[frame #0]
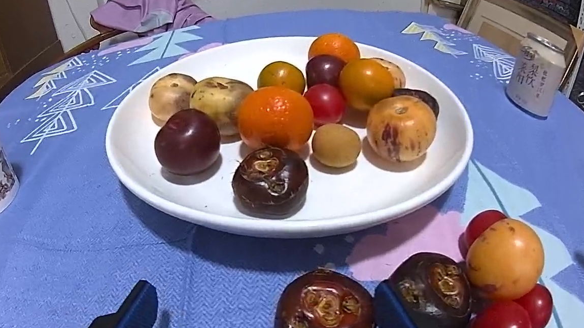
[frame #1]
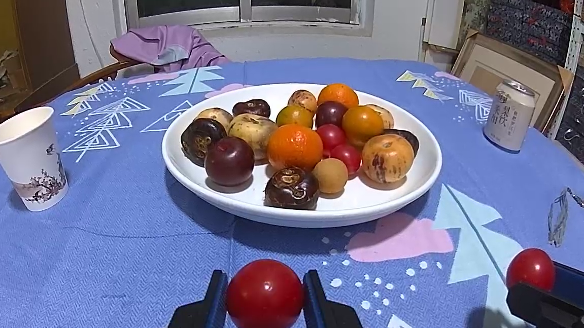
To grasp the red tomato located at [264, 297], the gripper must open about 3.0 cm.
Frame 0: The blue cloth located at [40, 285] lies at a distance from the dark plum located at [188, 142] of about 12.4 cm.
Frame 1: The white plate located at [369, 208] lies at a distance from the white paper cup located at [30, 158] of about 27.2 cm.
